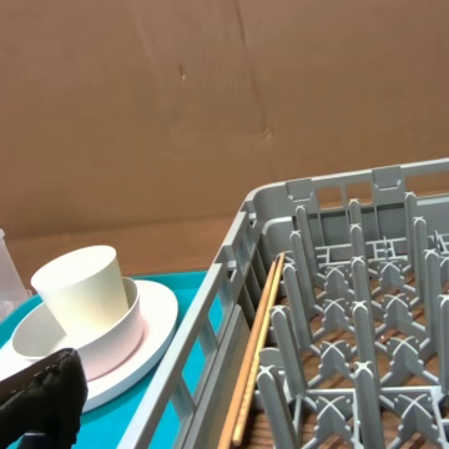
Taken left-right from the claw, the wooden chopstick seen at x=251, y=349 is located 0.02 m to the left.
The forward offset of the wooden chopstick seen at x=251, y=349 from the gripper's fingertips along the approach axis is 0.19 m.
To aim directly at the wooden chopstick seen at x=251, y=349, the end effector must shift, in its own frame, down.
